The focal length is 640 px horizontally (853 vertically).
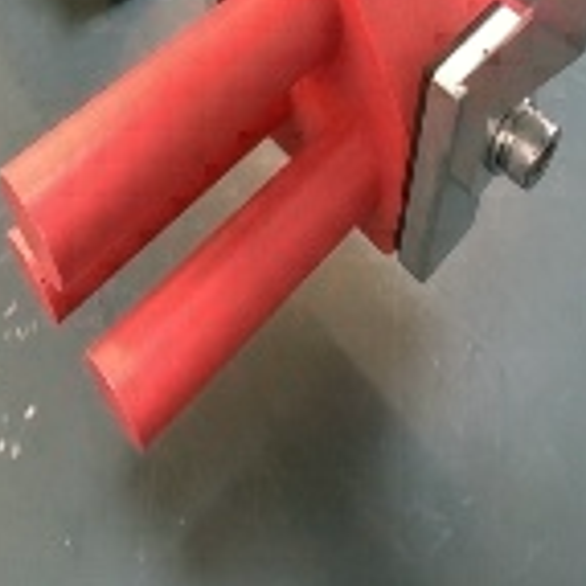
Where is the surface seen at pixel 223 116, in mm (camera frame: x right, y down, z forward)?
(-12, -24, 114)

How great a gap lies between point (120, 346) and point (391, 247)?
6.2 cm

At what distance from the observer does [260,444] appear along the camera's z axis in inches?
6.85

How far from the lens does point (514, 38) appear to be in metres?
0.109

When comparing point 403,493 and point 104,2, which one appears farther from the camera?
point 104,2

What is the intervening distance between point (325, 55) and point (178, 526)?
0.096 meters

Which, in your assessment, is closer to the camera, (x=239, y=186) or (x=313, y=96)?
(x=313, y=96)

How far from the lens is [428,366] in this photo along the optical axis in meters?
0.184

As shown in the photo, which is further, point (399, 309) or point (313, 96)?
point (399, 309)

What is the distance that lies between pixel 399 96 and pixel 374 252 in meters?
0.080

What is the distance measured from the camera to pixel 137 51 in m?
0.238

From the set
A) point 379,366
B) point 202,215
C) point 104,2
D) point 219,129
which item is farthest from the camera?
point 104,2

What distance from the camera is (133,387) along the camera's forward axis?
11.3 cm

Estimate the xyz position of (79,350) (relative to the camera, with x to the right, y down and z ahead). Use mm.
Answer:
(-62, 12, 186)

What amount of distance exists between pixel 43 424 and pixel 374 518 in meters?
0.092

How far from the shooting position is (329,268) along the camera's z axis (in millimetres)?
198

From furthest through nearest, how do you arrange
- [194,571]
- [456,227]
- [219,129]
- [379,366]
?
[379,366] > [194,571] > [456,227] > [219,129]

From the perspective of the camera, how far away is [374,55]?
121mm

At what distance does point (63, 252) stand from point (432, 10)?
79mm

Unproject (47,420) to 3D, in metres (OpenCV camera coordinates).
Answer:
(-0.068, 0.026, 0.177)

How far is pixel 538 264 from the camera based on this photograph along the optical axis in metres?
0.198

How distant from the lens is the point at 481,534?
16.4 cm

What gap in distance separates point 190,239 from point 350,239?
0.050 meters
